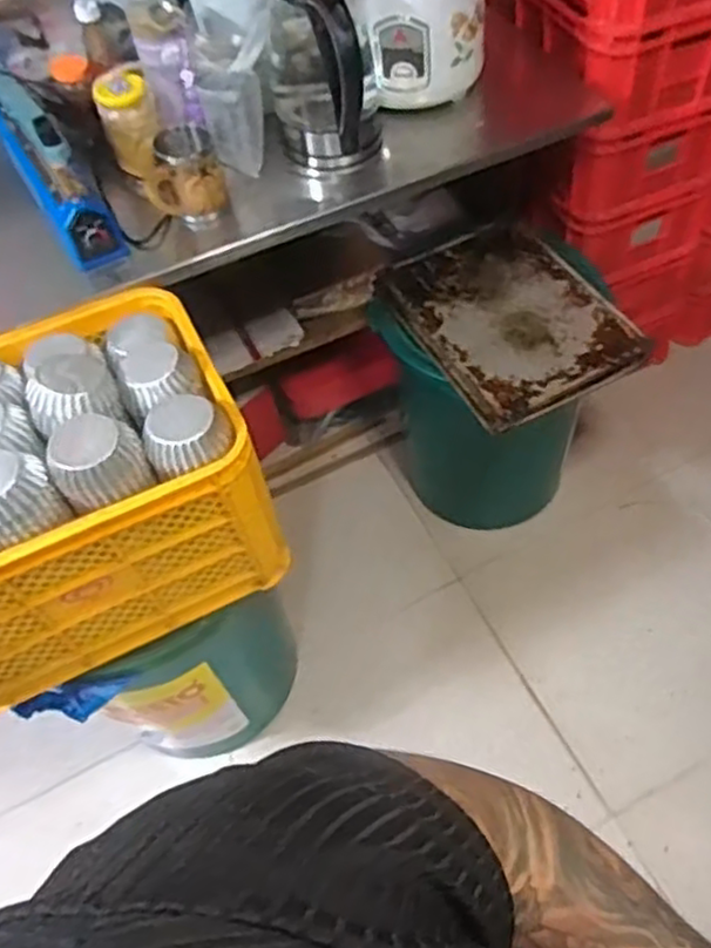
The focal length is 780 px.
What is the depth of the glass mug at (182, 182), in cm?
112.0
